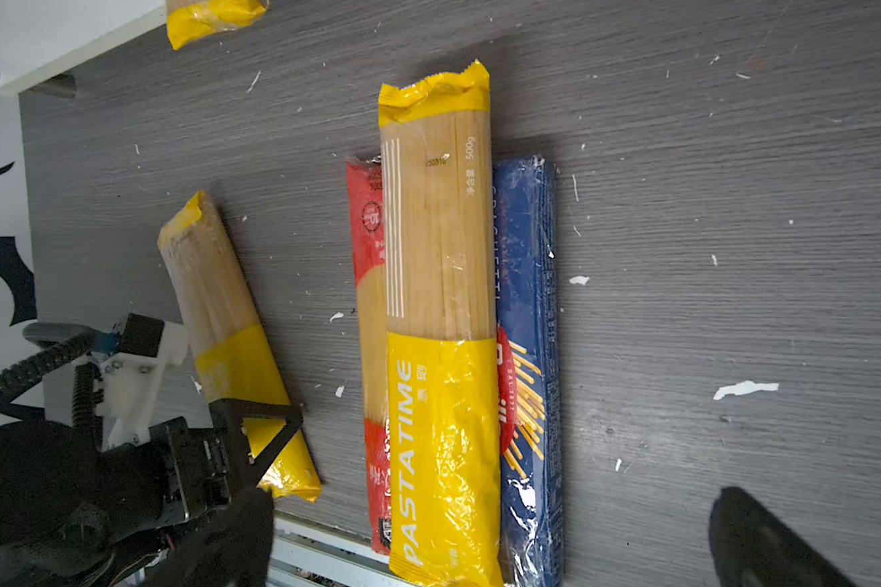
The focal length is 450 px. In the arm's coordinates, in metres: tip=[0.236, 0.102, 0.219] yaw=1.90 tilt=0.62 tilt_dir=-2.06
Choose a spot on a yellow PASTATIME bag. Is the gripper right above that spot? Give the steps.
Yellow PASTATIME bag: at (433, 117)
Spot straight below the gripper: (655, 328)
Error right in the picture ≈ -0.125 m
Error up in the picture ≈ 0.122 m
Picture right, in the arm's axes = (cos(yaw), sin(yaw)) = (cos(1.90), sin(1.90)) = (-0.323, 0.946)
Picture up, in the arm's axes = (-sin(yaw), cos(yaw)) = (-0.946, -0.323)
Move = error right · picture right + error up · picture up = -0.125 · (-0.323, 0.946) + 0.122 · (-0.946, -0.323) = (-0.075, -0.158) m
New position = tip + move = (0.236, 0.102) + (-0.075, -0.158) = (0.161, -0.056) m
Distance to move = √((-0.075)² + (-0.158)²) = 0.175 m
Lined up (within 0.02 m)? 0.175 ≥ 0.02, so no
